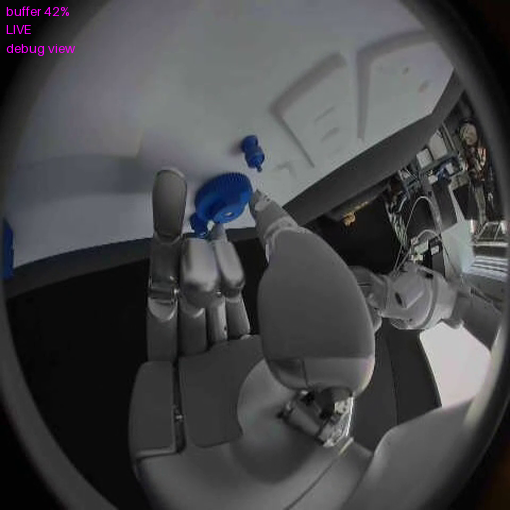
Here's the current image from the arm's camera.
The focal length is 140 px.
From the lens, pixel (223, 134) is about 7.6 cm away.
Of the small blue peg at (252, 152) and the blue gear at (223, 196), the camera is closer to the small blue peg.
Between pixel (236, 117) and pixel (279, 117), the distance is 3.0 cm.
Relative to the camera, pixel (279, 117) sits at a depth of 7.6 cm.
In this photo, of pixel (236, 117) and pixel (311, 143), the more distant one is pixel (311, 143).
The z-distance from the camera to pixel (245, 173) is 12.5 cm.
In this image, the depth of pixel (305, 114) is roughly 7.2 cm.
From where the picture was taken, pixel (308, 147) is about 10.7 cm away.
